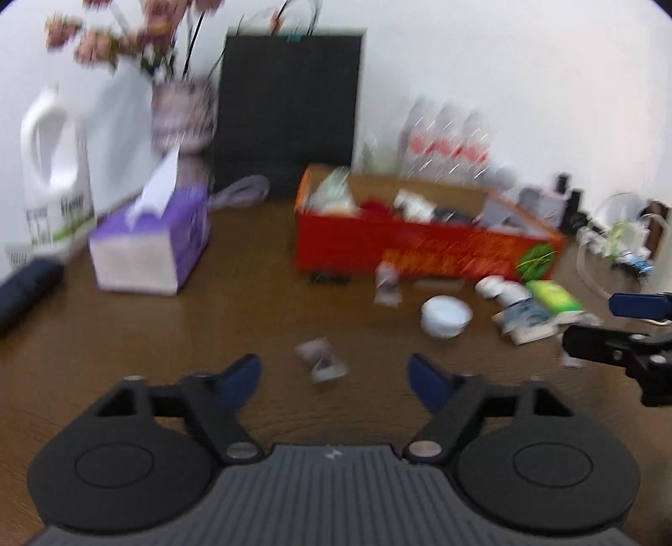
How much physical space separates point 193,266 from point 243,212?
17.8 centimetres

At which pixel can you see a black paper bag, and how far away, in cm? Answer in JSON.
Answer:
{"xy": [290, 109], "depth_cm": 47.3}

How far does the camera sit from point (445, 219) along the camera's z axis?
1.536 ft

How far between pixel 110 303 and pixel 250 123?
0.381 m

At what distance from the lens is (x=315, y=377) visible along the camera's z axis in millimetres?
206

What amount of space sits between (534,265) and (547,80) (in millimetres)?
570

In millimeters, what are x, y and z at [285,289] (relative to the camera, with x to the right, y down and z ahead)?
(-46, 8, 295)

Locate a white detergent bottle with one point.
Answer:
(55,167)

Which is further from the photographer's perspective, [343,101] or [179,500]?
[343,101]

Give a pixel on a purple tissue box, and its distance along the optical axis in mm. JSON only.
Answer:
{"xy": [151, 248], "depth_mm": 243}

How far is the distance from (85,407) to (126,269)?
142mm

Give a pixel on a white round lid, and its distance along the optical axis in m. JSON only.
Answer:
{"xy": [446, 315], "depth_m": 0.252}

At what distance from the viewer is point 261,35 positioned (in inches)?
16.00

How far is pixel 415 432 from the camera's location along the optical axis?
171 millimetres

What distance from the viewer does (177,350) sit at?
0.694 ft

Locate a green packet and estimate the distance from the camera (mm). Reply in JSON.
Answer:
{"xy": [554, 296], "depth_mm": 288}

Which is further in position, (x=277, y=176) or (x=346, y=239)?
(x=277, y=176)

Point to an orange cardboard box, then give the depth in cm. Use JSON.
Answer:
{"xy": [420, 251], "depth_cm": 30.8}

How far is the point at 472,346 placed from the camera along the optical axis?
24.4 centimetres

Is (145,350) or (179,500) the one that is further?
(145,350)

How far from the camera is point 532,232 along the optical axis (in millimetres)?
378

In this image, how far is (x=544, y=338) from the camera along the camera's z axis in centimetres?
25.5

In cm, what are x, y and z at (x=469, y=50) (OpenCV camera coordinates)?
(29.1, -49.9, 49.3)
